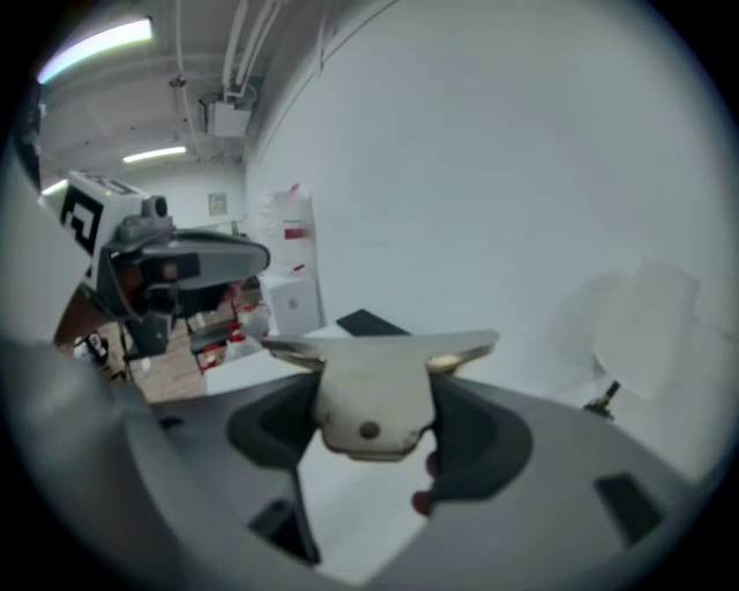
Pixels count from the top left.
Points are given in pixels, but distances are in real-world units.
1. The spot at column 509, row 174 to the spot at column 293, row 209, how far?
95.6 cm.
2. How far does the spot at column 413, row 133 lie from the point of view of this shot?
39.0 cm.
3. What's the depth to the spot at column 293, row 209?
85.8 cm.
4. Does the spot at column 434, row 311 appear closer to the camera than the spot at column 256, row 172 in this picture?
Yes.
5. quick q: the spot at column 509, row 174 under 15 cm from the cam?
No.
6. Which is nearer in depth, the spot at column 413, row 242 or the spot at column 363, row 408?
The spot at column 363, row 408.
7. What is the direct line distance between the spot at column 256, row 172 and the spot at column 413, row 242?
294.7 cm.
